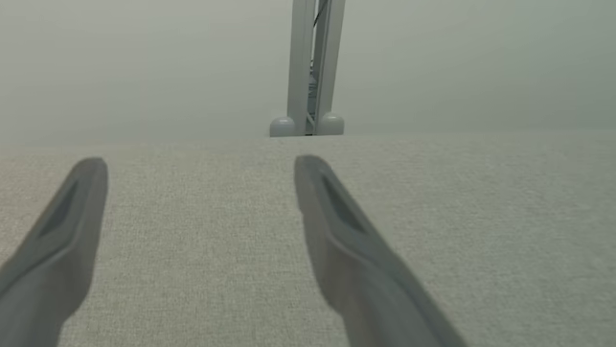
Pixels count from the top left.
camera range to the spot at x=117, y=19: 59.1 cm
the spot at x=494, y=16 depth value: 69.8 cm
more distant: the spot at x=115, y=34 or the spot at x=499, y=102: The spot at x=499, y=102
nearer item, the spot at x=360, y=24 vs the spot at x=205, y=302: The spot at x=205, y=302
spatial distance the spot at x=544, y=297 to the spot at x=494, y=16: 51.0 cm
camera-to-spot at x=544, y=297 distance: 29.8 cm
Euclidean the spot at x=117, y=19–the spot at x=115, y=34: 2.3 cm
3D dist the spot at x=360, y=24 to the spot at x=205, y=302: 51.3 cm
